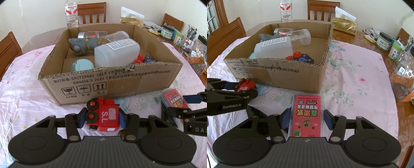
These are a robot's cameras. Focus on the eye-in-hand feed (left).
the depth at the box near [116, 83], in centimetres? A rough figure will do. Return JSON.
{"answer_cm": 14}
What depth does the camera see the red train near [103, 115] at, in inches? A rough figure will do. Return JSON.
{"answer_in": 5}
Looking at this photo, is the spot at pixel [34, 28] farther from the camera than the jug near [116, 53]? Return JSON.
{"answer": true}
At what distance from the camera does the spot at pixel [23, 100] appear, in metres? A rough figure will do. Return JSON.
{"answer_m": 0.17}
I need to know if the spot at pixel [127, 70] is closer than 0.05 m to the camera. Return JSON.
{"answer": false}
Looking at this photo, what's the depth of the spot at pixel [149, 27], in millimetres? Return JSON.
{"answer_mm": 481}
